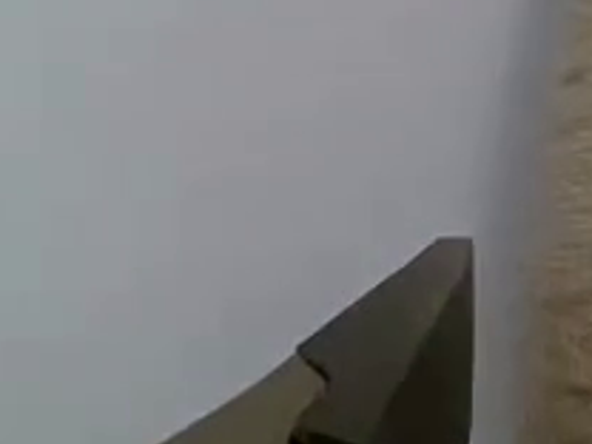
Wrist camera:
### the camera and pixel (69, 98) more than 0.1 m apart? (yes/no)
Yes.

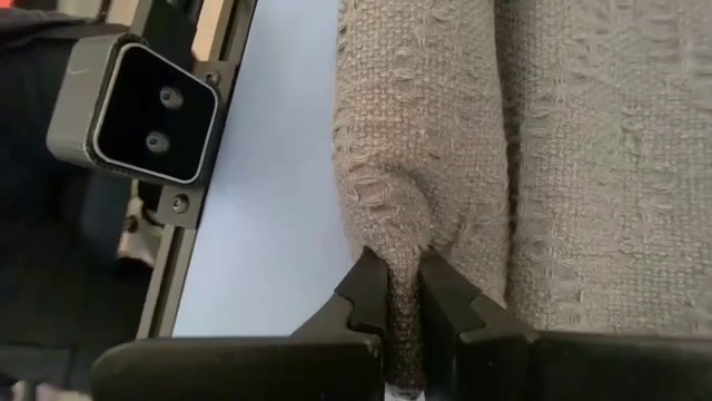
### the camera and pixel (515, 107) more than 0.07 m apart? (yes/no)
Yes.

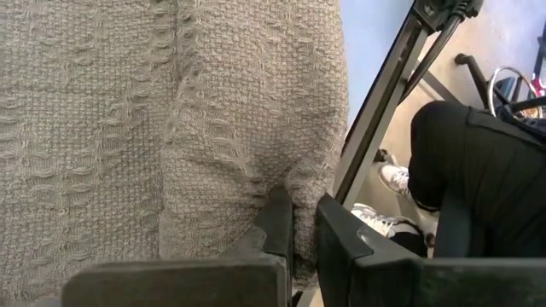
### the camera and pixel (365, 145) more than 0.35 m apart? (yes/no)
No.

